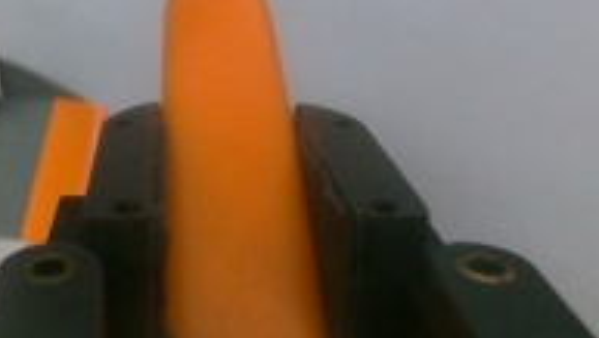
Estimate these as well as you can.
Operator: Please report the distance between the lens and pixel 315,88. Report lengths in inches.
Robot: 8.7in.
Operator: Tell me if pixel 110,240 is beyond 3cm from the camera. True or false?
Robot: true
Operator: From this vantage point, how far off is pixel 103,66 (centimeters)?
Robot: Roughly 21.7cm.
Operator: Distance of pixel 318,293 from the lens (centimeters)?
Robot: The depth is 9.1cm.
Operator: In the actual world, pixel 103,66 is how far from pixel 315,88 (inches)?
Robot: Looks like 2.8in.
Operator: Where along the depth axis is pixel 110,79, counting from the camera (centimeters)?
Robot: Maybe 21.4cm.
